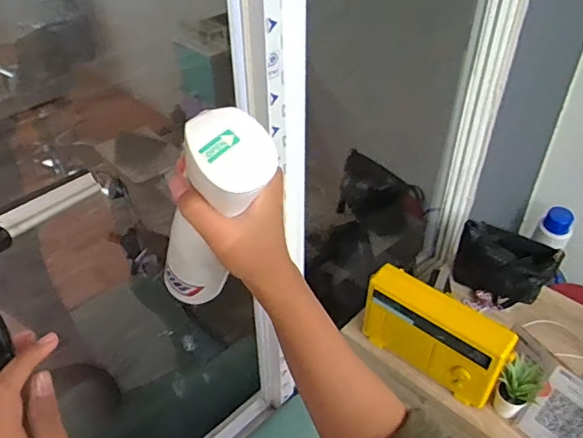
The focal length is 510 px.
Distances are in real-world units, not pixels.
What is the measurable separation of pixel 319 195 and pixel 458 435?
1046 mm

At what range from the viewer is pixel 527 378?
91.9cm

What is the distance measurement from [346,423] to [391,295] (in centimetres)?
61.8

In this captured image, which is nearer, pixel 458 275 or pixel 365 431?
pixel 365 431

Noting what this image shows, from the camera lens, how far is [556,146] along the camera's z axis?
1.86 meters

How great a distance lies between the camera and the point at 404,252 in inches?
74.29

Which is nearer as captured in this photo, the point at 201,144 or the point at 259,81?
the point at 201,144

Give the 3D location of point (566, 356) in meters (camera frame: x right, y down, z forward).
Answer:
(0.680, 0.341, 1.269)

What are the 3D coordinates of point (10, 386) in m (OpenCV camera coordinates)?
(-0.163, 0.097, 0.299)

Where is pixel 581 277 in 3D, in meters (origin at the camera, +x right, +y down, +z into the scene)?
(1.202, 0.242, 2.126)

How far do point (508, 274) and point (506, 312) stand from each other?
10.2 centimetres

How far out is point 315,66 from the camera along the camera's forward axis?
110.31 inches

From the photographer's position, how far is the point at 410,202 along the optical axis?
1.74 metres

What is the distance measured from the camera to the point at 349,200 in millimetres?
1689

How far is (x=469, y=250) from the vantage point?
55.85 inches

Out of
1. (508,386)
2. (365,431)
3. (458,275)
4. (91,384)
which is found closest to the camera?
(365,431)

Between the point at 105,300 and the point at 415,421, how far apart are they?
1.59 metres

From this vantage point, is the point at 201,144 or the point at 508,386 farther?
the point at 508,386

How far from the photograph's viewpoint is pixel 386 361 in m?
1.08

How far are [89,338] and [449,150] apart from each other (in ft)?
4.35

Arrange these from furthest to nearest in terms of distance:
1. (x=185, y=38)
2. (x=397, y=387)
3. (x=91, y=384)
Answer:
(x=185, y=38) > (x=91, y=384) > (x=397, y=387)

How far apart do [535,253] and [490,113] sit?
39.2cm

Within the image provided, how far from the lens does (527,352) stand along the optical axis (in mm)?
1078
